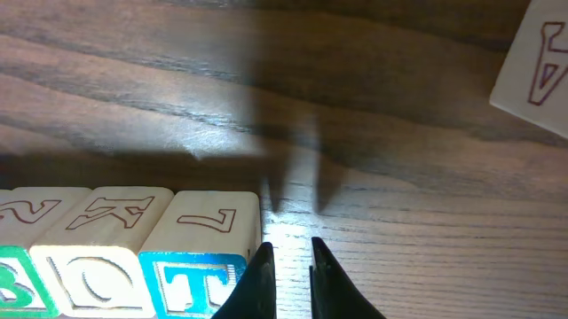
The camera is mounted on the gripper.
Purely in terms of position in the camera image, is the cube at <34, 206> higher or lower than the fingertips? higher
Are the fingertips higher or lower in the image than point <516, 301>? higher
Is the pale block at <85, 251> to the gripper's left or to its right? left
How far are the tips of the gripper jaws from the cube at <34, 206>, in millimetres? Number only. 86
